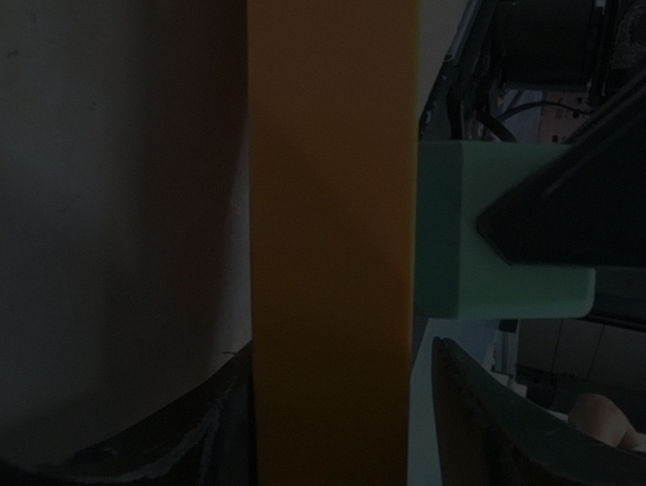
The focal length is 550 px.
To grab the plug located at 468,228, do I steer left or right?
Right
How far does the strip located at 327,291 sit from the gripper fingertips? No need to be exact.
4 centimetres
